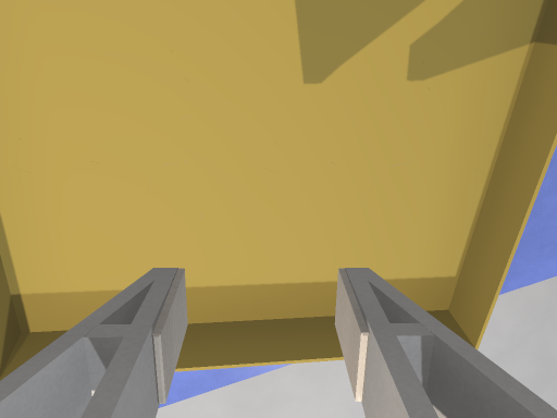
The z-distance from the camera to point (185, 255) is 27 cm.
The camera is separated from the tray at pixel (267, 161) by 24 cm.
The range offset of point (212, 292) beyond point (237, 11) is 8 cm.
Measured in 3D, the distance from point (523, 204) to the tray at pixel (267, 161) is 14 cm.
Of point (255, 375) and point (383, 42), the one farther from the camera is point (255, 375).
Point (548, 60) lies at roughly 23 cm from the camera.
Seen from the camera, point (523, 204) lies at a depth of 25 cm.
